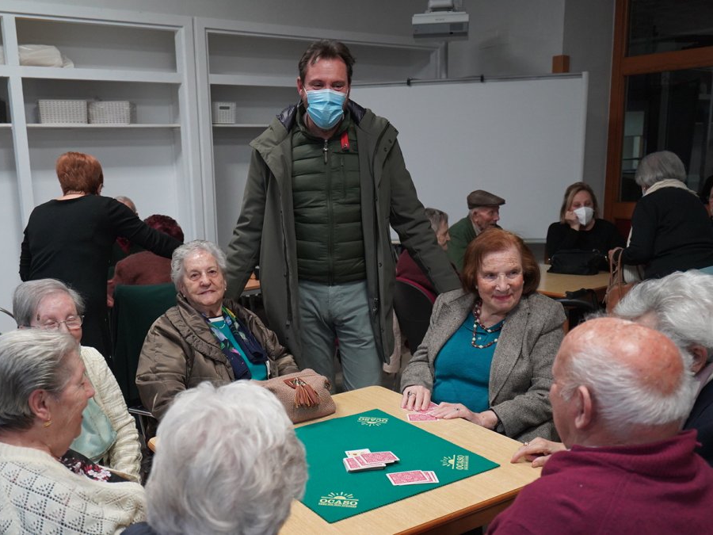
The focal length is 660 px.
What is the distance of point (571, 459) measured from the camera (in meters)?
1.16

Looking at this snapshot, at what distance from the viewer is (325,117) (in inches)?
97.6

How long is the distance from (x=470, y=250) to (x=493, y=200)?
7.47ft

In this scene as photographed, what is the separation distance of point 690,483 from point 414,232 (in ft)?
5.63

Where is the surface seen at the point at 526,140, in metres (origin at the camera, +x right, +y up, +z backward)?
(1.39, 1.04, -5.50)

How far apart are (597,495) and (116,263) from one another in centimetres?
311

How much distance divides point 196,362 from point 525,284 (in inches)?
47.5

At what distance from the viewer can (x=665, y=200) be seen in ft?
12.1

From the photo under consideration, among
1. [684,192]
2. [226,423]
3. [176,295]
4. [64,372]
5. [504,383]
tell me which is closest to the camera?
[226,423]

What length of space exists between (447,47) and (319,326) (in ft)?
14.2

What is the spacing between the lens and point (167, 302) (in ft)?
9.72

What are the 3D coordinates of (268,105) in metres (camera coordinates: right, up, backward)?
(-0.81, 1.49, -6.03)

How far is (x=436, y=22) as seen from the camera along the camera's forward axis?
17.4 ft

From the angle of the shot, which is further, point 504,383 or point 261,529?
point 504,383

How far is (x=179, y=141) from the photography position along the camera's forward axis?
17.8 feet

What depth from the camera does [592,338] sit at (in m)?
1.21

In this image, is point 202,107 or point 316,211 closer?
point 316,211

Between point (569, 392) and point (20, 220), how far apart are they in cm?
462

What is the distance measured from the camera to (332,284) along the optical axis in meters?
2.62

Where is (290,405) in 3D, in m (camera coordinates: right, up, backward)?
(-0.20, -0.41, -1.96)

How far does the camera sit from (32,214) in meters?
3.09

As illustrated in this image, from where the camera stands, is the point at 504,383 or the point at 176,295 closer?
the point at 504,383

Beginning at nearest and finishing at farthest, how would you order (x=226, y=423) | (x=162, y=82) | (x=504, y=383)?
(x=226, y=423)
(x=504, y=383)
(x=162, y=82)
